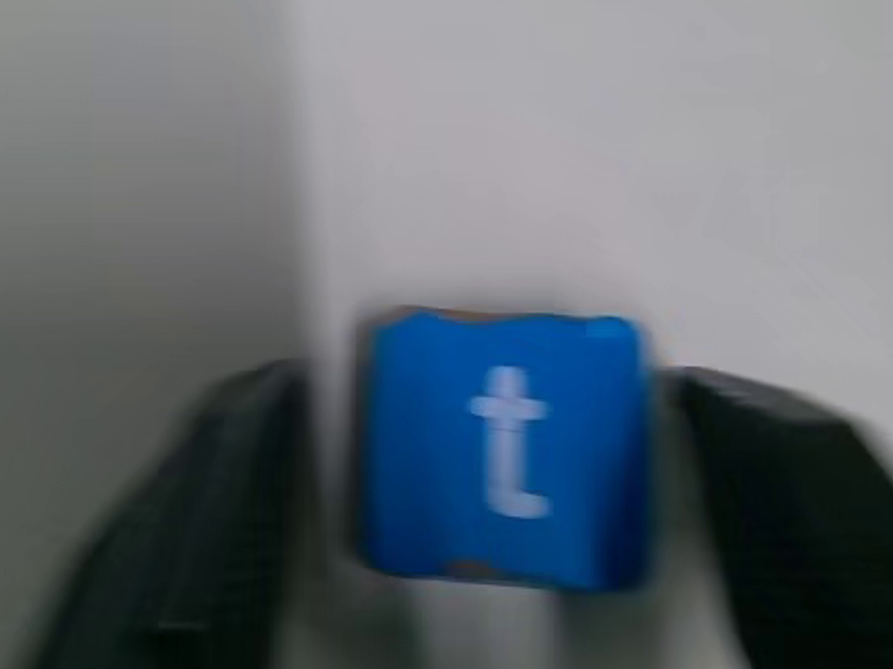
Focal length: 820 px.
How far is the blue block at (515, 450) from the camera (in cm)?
9.8
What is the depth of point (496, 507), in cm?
9.1
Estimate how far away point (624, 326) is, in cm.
9.8
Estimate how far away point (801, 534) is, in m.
0.073
